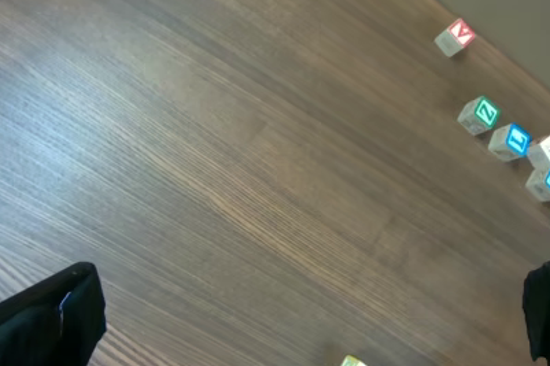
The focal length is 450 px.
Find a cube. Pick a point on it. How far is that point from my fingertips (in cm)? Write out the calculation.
Where the fingertips would meet: at (318, 286), depth ≈ 9.5 cm
Cube: at (477, 118), depth ≈ 51.4 cm
Ahead = object depth - fingertip depth = 51.4 - 9.5 = 41.9 cm
Right of the fingertips ≈ 18.0 cm
Down from the fingertips ≈ -4.6 cm
Distance = √(ahead² + right² + down²) = √(41.9² + 18.0² + (-4.6)²) = 45.8 cm
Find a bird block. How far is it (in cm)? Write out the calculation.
Pixel: (453, 40)
Edge pixels: (442, 49), (468, 27)
Size in the image = √((468 - 442)² + (49 - 27)²) = 34 px
Real size ≈ 4.0 cm
Distance from the camera = focal length × real size / size in the image = 450 × 4.0 / 34 = 52.9 cm
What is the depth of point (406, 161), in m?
0.49
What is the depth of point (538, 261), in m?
0.52
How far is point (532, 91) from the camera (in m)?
0.59
